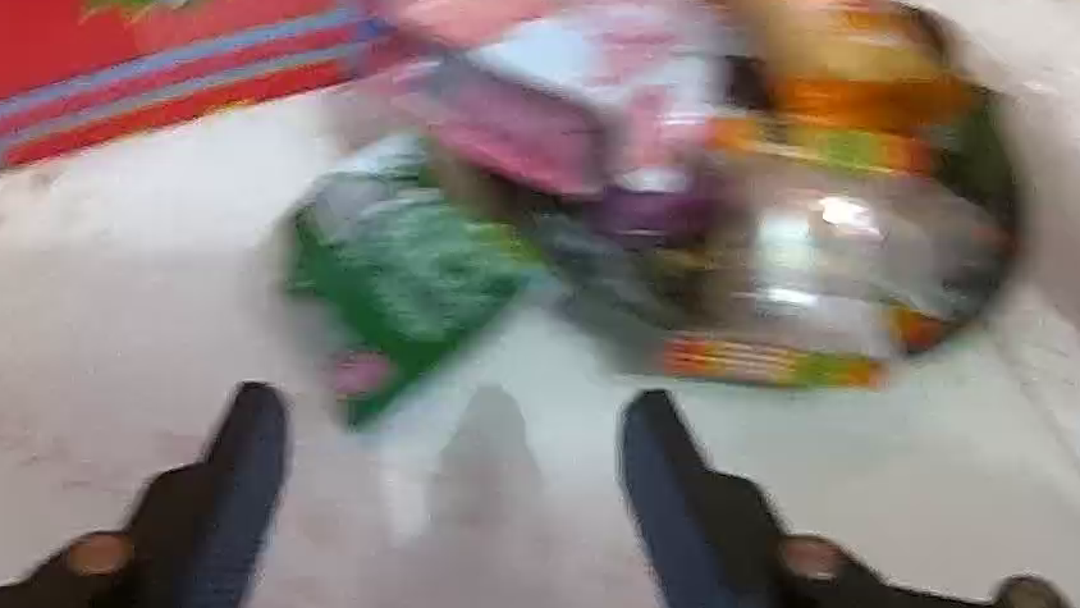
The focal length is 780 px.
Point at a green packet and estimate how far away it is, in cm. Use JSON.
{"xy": [410, 273], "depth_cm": 15.8}
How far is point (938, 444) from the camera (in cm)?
15.9
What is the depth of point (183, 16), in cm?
23.1
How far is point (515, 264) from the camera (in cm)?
15.7
